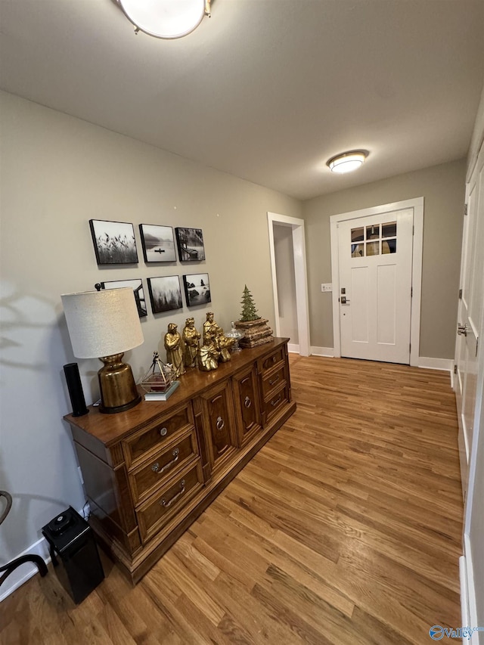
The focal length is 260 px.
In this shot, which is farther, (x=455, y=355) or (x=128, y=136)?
(x=455, y=355)

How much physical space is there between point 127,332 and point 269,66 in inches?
58.2

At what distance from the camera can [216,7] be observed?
3.14ft

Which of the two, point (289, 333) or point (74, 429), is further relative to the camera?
point (289, 333)

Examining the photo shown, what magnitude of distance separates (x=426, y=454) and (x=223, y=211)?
260 centimetres

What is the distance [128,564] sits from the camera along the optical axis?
125cm

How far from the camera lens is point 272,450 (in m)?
2.10

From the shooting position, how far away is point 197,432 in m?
1.61

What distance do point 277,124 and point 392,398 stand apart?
2675mm

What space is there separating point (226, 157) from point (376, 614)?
2.90 meters

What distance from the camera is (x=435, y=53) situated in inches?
49.6

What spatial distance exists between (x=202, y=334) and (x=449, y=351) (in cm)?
301

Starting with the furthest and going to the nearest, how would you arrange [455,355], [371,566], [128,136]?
[455,355], [128,136], [371,566]

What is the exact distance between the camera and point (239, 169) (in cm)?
244

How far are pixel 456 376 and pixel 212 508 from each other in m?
2.62

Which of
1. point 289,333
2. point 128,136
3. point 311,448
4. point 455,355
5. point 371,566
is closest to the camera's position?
point 371,566

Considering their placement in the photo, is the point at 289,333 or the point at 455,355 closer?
the point at 455,355

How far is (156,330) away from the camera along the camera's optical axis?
1.92 meters

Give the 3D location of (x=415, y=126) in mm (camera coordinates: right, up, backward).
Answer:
(1315, 1484, -1955)

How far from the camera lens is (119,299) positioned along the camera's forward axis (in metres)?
1.28

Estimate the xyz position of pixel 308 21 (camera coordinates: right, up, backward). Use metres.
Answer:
(0.27, 1.22, -1.04)

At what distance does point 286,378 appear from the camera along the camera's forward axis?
8.37ft

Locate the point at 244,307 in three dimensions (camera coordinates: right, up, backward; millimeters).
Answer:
(25, 142, -2418)
